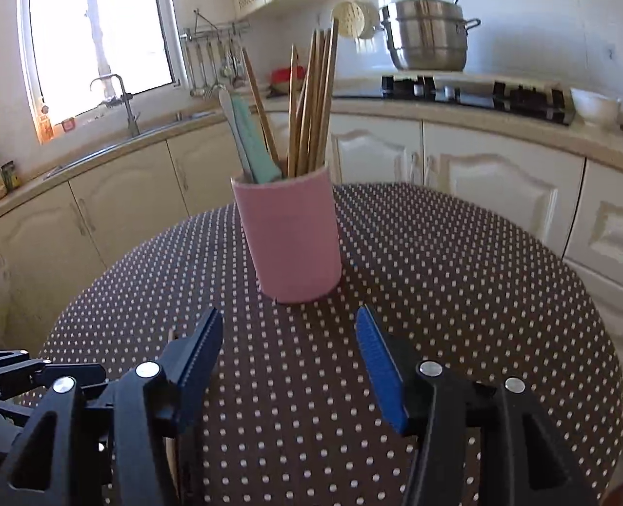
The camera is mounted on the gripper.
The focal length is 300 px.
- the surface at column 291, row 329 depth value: 9.3 in
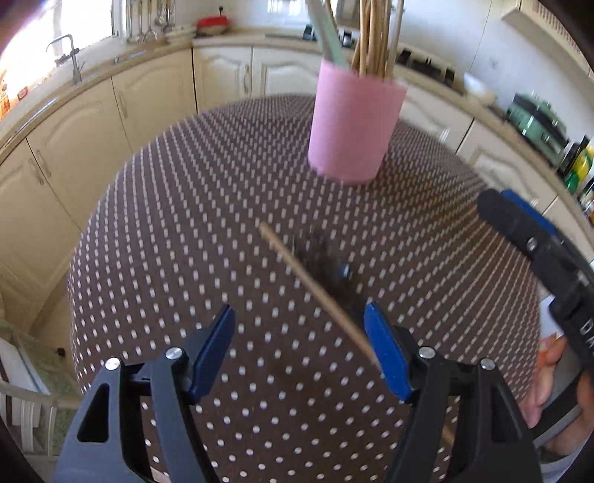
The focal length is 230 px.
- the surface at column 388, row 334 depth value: 3.4 in
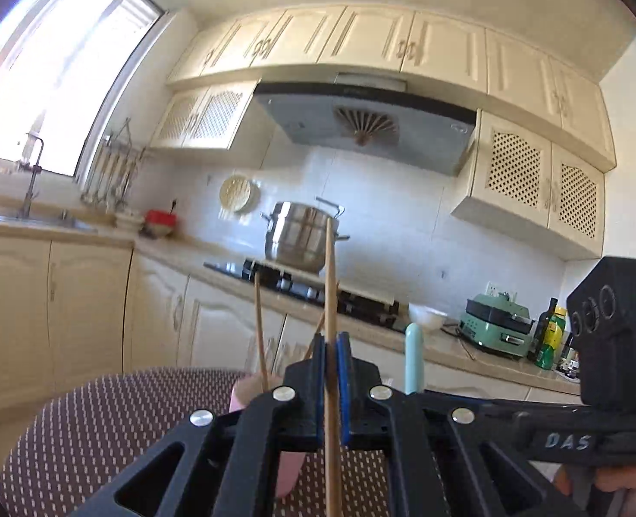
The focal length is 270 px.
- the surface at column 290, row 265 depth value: 39.6 in
